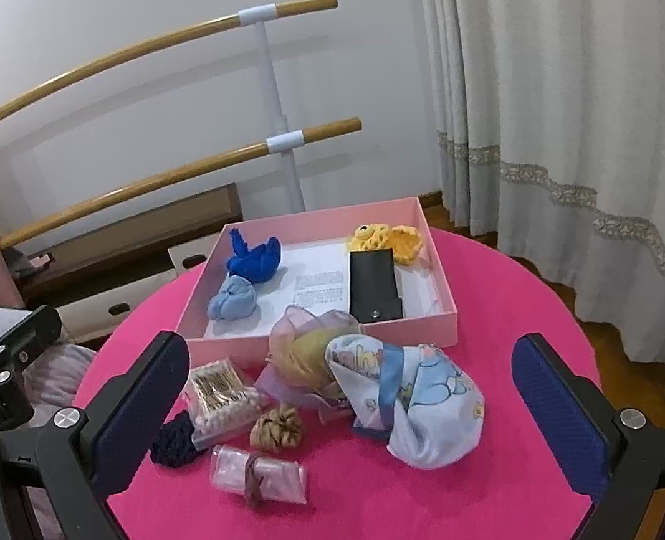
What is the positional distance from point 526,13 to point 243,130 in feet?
4.097

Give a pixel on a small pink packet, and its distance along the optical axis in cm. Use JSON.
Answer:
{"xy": [258, 473], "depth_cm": 26.9}

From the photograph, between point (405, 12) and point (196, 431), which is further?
point (405, 12)

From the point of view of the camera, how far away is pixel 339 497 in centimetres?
27.0

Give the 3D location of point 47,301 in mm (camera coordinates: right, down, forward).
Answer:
(-1260, 176, 1357)

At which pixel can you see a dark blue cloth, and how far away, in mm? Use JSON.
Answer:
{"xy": [253, 258], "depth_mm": 506}

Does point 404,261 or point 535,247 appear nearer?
point 404,261

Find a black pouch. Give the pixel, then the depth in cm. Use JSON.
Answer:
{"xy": [374, 288], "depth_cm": 42.5}

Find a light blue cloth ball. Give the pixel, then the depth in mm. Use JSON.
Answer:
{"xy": [234, 297], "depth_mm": 448}

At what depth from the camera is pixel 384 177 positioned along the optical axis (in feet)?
6.415

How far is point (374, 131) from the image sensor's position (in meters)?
1.803

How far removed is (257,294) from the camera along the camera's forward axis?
1.637 ft

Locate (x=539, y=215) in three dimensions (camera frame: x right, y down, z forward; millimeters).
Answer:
(791, -192, 1311)

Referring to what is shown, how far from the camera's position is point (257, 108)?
1.564m

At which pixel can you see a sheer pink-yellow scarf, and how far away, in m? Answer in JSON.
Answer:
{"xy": [305, 342], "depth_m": 0.316}

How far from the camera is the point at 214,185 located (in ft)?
5.551

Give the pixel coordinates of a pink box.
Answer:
(442, 274)

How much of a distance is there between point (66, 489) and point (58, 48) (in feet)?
5.933

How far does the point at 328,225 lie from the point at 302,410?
11.72 inches

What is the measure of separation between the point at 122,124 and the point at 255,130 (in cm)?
61.2

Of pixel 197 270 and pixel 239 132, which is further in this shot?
pixel 239 132

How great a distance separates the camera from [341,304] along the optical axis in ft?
1.495

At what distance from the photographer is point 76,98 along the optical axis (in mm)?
1265
